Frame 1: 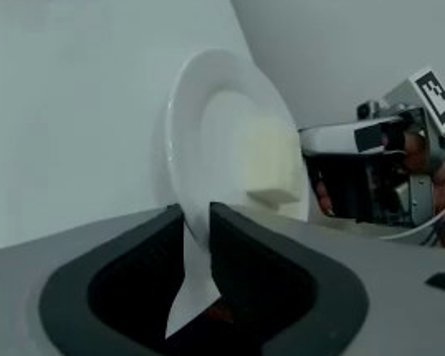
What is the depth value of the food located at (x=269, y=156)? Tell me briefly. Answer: Looking through the camera, the food located at (x=269, y=156) is about 171 mm away.
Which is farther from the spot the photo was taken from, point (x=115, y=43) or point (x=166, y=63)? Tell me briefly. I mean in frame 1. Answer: Comparing point (x=115, y=43) with point (x=166, y=63), the object at greater depth is point (x=166, y=63).
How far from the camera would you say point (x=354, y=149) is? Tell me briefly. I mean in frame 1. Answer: The camera sees point (x=354, y=149) at a depth of 209 mm.
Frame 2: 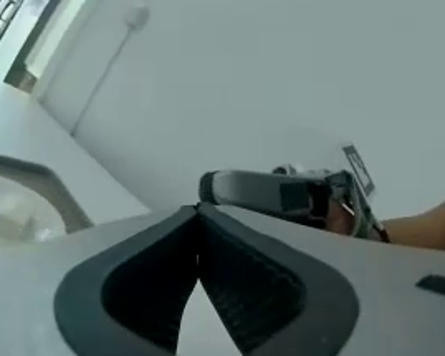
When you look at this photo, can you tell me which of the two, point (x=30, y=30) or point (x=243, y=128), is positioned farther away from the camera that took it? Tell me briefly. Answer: Of point (x=30, y=30) and point (x=243, y=128), the one farther from the camera is point (x=30, y=30).
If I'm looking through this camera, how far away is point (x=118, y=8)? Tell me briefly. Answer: The distance from the camera to point (x=118, y=8) is 816 mm.
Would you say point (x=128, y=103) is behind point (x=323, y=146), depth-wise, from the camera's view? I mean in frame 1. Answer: No.
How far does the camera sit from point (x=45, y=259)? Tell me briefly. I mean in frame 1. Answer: Point (x=45, y=259) is at a depth of 66 mm.
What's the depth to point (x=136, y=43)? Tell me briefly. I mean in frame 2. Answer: The camera is separated from point (x=136, y=43) by 785 mm.
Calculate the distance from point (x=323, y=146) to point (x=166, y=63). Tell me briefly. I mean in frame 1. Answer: The actual distance between point (x=323, y=146) and point (x=166, y=63) is close to 146 mm.
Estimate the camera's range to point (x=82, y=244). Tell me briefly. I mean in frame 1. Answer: Along the camera's viewing axis, point (x=82, y=244) is 77 mm out.
